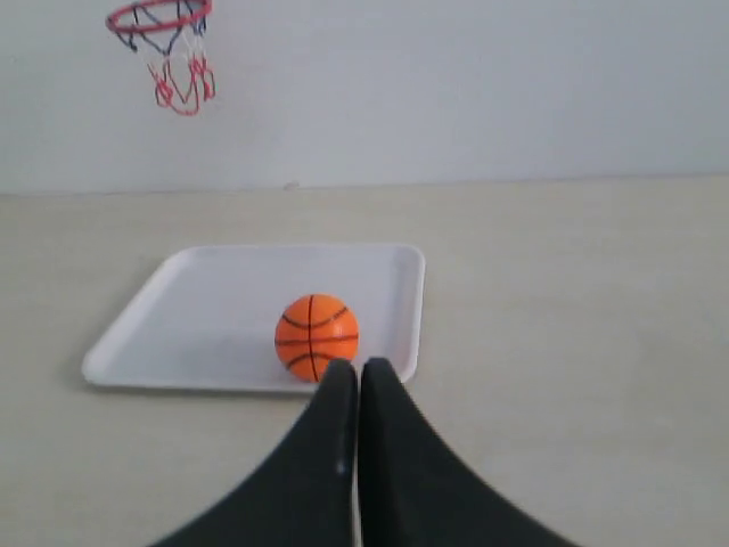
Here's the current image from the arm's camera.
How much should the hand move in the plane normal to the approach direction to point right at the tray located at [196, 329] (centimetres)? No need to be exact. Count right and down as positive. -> [-14, 16]
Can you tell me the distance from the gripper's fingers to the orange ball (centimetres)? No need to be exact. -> 26
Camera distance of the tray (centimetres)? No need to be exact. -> 48
